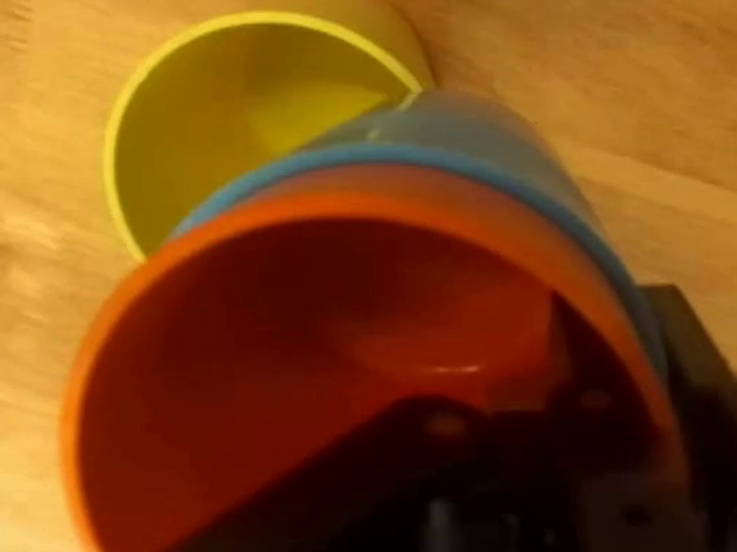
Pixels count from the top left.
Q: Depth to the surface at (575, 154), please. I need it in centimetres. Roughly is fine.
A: I'd estimate 31 cm.
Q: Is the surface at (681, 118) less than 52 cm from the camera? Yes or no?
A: yes
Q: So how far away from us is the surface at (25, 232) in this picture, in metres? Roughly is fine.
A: Estimated at 0.34 m.
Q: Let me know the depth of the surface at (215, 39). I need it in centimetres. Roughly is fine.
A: Depth: 24 cm.
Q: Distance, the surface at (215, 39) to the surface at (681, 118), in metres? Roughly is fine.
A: Just about 0.14 m.
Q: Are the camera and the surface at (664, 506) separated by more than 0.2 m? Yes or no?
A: no
